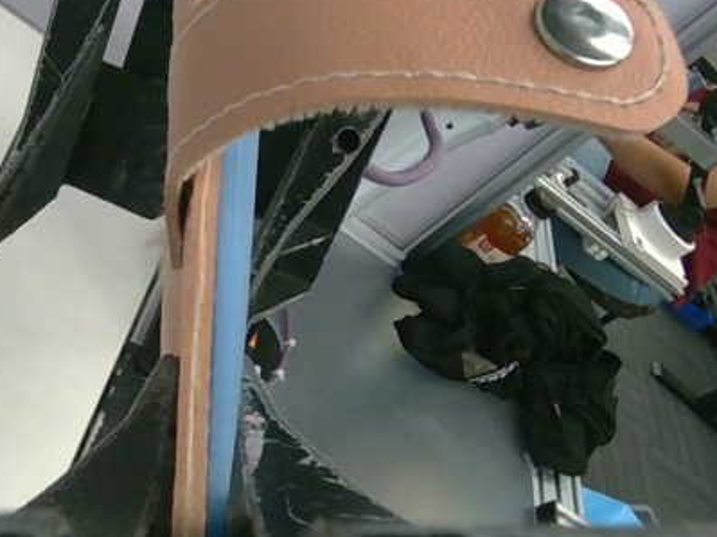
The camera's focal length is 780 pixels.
Of the point at (x=326, y=29) and the point at (x=369, y=413), the one sitting further away is the point at (x=369, y=413).
Between the point at (x=561, y=491) and the point at (x=628, y=489), the object deeper in the scene is the point at (x=628, y=489).
The point at (x=126, y=166) is at a depth of 284 millimetres.
